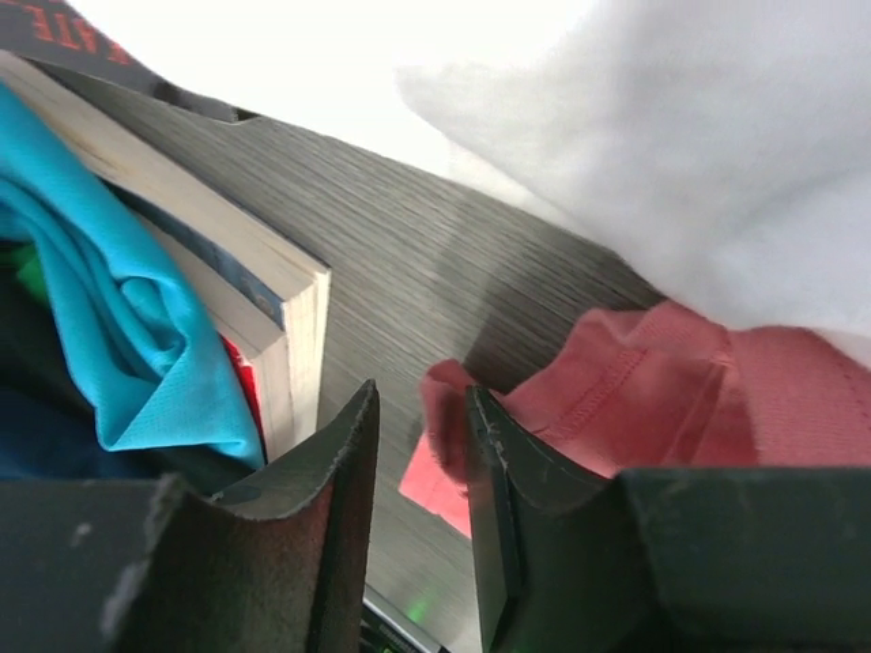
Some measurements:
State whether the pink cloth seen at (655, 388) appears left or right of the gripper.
Right.
